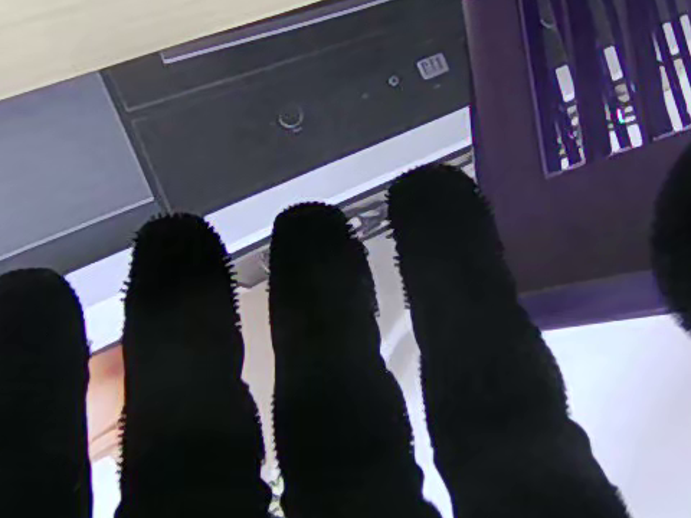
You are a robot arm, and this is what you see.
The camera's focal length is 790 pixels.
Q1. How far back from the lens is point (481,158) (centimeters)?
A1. Roughly 28.4 centimeters from the viewpoint.

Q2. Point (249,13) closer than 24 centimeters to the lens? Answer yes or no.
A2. No.

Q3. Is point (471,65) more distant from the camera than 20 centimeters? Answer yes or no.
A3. Yes.

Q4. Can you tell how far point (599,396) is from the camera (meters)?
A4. Roughly 0.688 meters.

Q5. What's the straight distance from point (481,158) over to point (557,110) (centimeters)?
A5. approx 3.3 centimeters

